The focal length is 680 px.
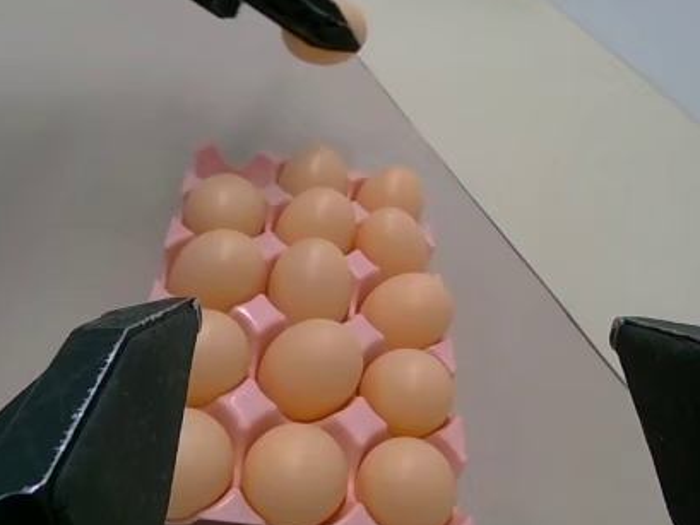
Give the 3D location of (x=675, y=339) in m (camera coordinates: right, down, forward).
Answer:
(0.042, 0.010, 0.085)

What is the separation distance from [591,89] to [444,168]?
29.0cm

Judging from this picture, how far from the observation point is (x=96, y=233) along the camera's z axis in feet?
1.183

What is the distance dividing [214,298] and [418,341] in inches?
3.76

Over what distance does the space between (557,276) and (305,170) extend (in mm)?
176

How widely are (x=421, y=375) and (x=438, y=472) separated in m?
0.044

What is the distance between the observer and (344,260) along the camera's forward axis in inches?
13.00

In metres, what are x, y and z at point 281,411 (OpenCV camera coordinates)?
(-0.028, 0.061, 0.275)

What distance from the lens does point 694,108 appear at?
694 millimetres

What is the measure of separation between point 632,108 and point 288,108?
0.386m

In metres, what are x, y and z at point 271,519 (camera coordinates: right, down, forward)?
(-0.028, 0.091, 0.236)

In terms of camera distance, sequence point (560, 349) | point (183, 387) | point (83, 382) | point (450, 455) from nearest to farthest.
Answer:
point (83, 382) → point (183, 387) → point (450, 455) → point (560, 349)

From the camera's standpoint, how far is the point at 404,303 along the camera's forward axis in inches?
12.46

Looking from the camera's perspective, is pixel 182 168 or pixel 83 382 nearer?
pixel 83 382

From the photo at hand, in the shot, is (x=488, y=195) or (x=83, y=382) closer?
(x=83, y=382)

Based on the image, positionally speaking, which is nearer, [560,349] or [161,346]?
[161,346]

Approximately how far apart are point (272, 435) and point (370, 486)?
0.135 ft

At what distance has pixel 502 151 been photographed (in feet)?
1.784

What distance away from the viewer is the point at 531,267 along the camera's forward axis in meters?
0.432

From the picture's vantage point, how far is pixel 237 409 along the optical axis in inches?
10.27

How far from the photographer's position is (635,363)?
9.6 cm

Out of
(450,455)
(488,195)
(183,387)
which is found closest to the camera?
(183,387)

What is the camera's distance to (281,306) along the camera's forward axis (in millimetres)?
307
